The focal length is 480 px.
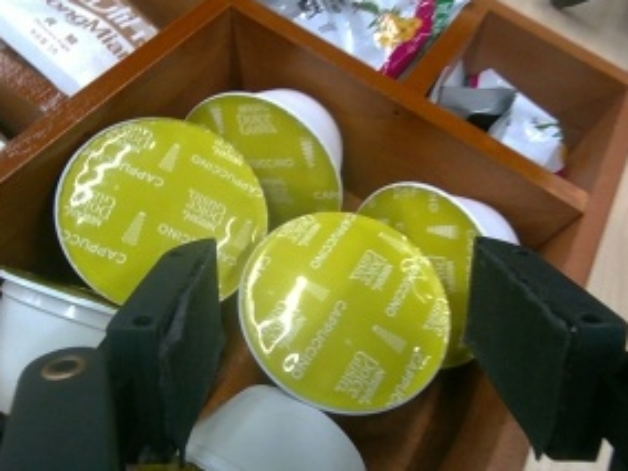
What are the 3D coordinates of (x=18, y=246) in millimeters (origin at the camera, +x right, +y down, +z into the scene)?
(-73, 3, 116)

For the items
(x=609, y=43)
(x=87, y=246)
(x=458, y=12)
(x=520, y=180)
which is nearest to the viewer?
(x=87, y=246)

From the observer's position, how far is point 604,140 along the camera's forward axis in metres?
0.15

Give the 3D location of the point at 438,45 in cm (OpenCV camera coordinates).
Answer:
(4.0, -6.1, 15.6)

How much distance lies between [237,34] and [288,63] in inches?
0.76

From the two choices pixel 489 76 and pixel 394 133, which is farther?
pixel 489 76

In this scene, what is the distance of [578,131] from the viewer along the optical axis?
0.18m

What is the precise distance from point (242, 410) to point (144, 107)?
0.282 feet

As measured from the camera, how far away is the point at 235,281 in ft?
0.41

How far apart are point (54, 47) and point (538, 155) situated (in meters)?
0.15

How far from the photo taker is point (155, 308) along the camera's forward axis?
0.226ft

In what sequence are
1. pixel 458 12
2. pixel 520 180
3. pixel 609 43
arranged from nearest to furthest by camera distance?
pixel 520 180, pixel 458 12, pixel 609 43

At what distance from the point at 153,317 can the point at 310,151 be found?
0.08 metres

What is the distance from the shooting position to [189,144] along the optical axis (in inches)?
5.12

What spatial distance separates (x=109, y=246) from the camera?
11.5cm

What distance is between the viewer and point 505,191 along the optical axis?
5.56 inches

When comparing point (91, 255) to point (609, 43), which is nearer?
point (91, 255)

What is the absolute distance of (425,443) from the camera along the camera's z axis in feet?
0.45

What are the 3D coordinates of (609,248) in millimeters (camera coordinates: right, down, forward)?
(117, 5, 193)

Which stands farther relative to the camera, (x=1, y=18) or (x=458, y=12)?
(x=458, y=12)

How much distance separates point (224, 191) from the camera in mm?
131

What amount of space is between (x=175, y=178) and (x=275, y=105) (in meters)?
0.03

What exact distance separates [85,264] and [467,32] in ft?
0.45
